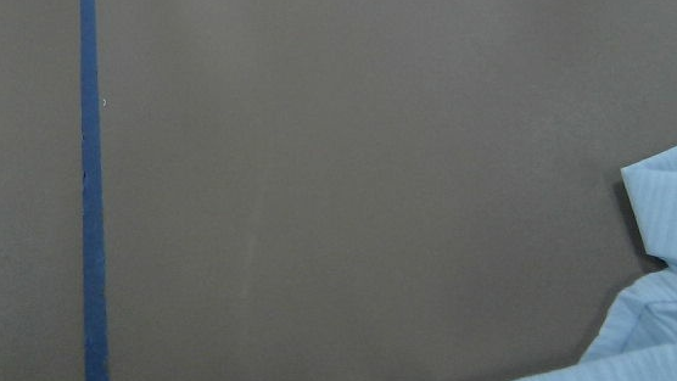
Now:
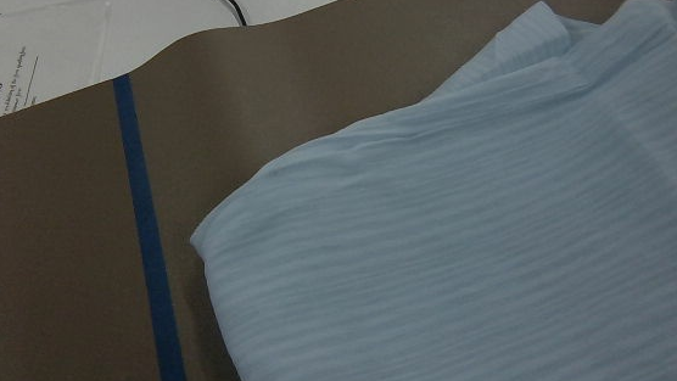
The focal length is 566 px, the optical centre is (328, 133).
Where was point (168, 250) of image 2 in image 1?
[100, 17]
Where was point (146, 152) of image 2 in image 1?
out of view
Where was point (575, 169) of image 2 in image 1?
out of view
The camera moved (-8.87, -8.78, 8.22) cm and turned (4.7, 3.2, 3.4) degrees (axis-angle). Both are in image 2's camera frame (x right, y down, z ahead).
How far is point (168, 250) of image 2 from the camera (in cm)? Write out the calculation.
Same point in image 1: (100, 17)
Lens distortion: small
Without the rotation = (100, 17) rotated by (-4.7, -3.2, -3.4) degrees = (60, 77)
Shift in y = 77 - 250 = -173 px
Pixels from centre = 77 - 133 = -56 px
Depth = (focal length · move down - pixels from centre · move ahead) / shift = (566 · (-8.78) - (-56) · 8.22) / (-173) = (-4969.48 - (-460.32)) / (-173) = -4509.16 / (-173) = 26.1 cm
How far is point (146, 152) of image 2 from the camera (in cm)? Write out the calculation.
Same point in image 1: out of view, so can't triangulate
Estimated depth ≈ 29.7 cm
